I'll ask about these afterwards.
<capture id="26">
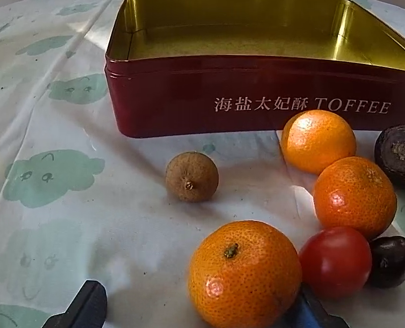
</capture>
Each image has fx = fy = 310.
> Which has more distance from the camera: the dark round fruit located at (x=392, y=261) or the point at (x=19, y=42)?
The point at (x=19, y=42).
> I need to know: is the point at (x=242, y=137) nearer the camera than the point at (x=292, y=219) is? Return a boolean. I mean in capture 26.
False
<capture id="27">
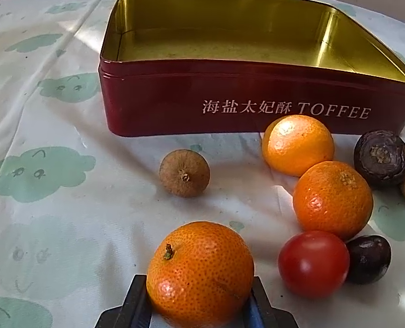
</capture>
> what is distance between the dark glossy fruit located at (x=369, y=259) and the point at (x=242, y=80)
Roughly 11.7 centimeters.
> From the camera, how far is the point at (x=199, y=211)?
Roughly 15.3 centimeters.
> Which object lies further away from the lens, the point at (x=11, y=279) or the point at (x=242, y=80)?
The point at (x=242, y=80).
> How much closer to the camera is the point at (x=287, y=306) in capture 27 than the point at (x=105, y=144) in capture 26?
5.8 centimeters.
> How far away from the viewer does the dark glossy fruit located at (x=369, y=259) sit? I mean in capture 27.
Roughly 12.0 centimeters.
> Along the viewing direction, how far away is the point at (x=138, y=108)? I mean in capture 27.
Roughly 17.5 centimeters.
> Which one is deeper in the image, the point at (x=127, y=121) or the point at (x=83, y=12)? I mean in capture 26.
The point at (x=83, y=12).
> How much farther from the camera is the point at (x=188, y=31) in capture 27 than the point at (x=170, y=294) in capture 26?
19.2 centimeters.
